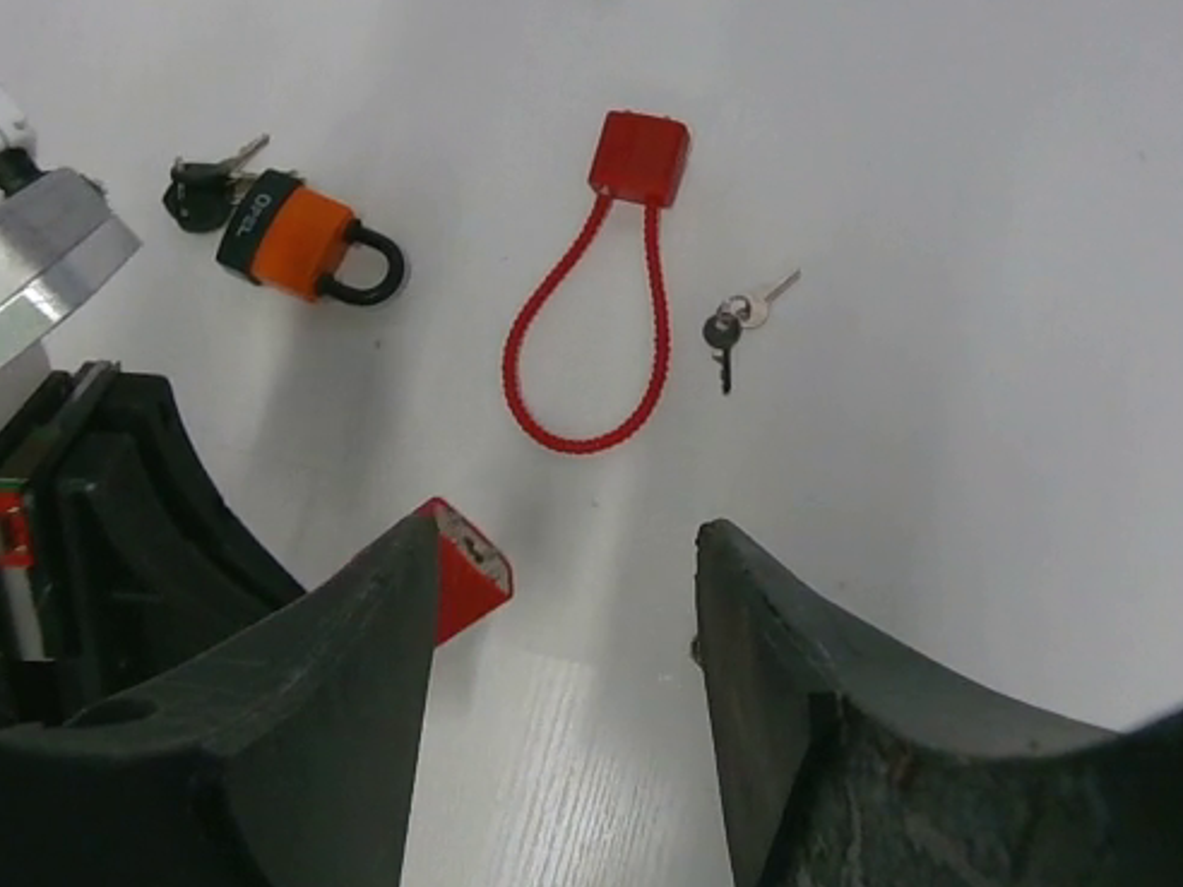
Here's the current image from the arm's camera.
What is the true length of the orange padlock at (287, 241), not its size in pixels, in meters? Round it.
0.07
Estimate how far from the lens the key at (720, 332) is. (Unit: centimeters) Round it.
36
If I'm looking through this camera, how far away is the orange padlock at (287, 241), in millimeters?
377
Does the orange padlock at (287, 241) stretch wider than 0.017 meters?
yep
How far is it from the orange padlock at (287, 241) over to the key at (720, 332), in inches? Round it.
7
